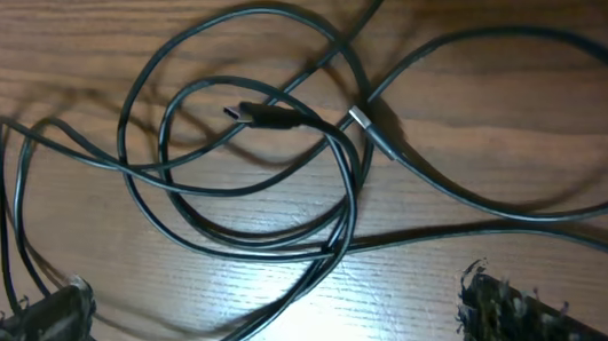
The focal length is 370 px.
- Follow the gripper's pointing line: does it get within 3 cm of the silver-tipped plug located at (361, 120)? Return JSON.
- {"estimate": false}
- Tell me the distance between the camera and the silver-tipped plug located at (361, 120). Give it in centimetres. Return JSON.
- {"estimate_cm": 18.4}
